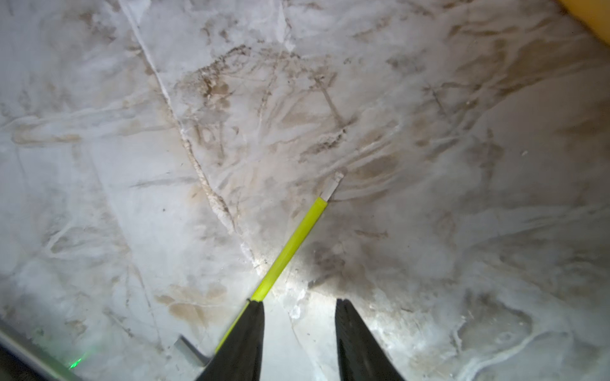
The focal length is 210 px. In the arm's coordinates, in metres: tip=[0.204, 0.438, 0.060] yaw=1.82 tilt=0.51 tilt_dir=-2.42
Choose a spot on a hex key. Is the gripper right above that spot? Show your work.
Hex key: pixel (290, 244)
Spot straight below the gripper: (317, 275)
Offset right in the image ~ -0.017 m
Offset up in the image ~ 0.017 m
Image right, in the arm's axes = (cos(yaw), sin(yaw)) = (cos(1.82), sin(1.82)) = (-0.247, 0.969)
Image up, in the arm's axes = (-sin(yaw), cos(yaw)) = (-0.969, -0.247)
Move = offset right * image right + offset up * image up = -0.017 * (-0.247, 0.969) + 0.017 * (-0.969, -0.247) = (-0.012, -0.021) m
New position = tip + move = (0.204, 0.438) + (-0.012, -0.021) = (0.192, 0.417) m
Distance to move = sqrt((-0.012)**2 + (-0.021)**2) = 0.024 m
Lined up (within 0.02 m)? 0.024 >= 0.02, so no
